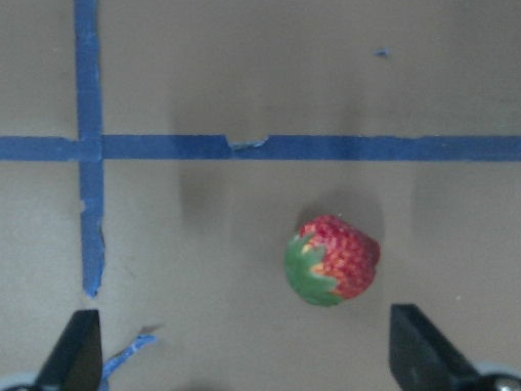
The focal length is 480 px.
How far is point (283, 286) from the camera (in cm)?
19.6
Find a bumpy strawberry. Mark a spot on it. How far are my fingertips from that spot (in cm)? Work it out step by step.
Where the fingertips would meet: at (242, 317), depth: about 16.0 cm
Bumpy strawberry: at (331, 258), depth: about 16.5 cm
Ahead = object depth - fingertip depth = 16.5 - 16.0 = 0.5 cm
Right of the fingertips: about 3.1 cm
Down from the fingertips: about -1.9 cm
Total distance = sqrt(ahead^2 + right^2 + down^2) = sqrt(0.5^2 + 3.1^2 + (-1.9)^2) = 3.7 cm
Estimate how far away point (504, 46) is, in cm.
17.6
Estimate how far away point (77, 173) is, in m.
0.19
